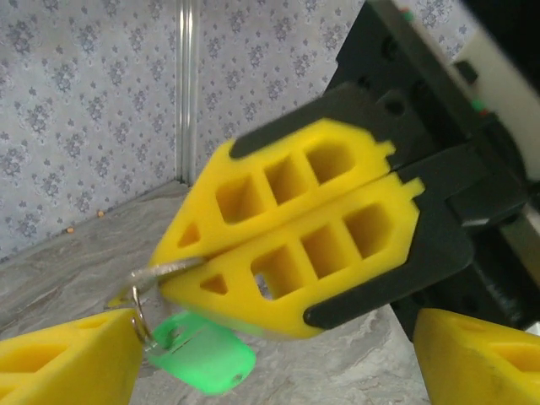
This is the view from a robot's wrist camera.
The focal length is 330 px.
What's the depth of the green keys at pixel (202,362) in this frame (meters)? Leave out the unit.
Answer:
0.086
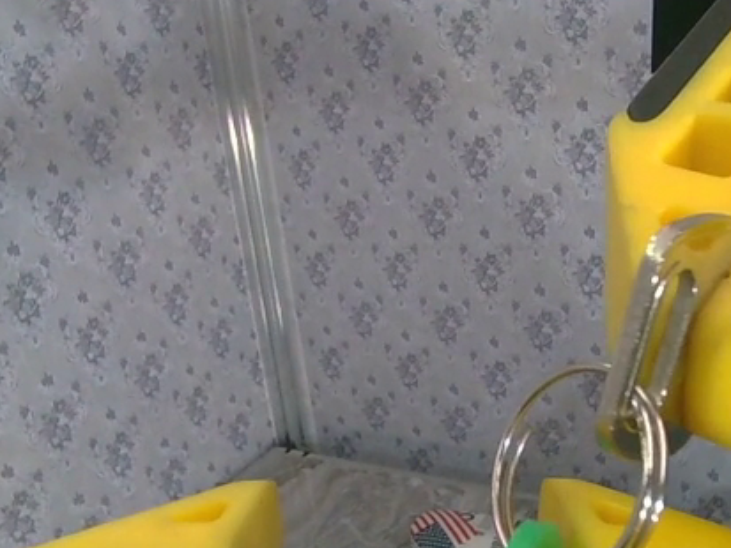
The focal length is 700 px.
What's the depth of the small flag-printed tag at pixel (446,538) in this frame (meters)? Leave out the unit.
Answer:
0.641
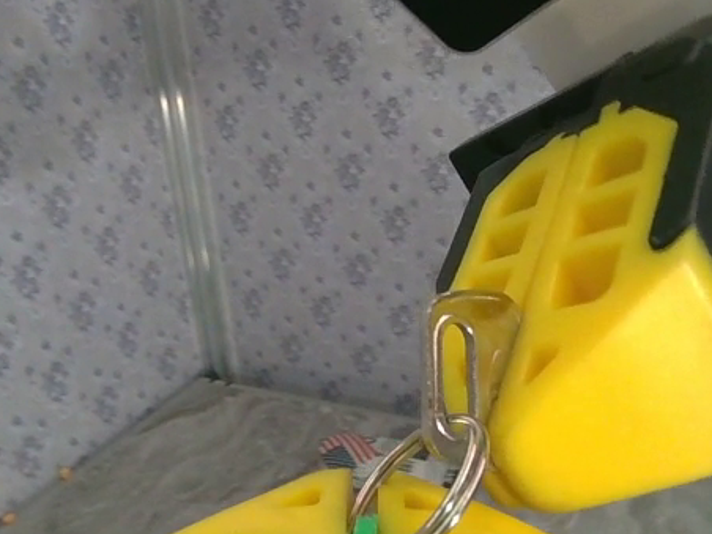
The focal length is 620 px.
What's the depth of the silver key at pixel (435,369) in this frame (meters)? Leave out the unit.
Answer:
0.089
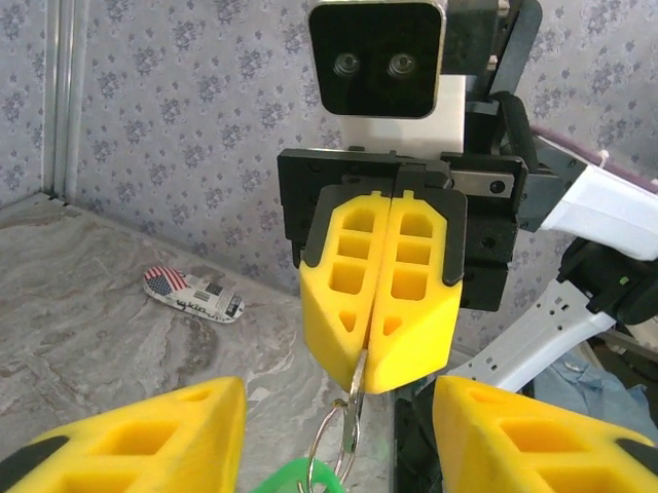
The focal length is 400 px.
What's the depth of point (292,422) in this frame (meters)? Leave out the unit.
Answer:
0.557
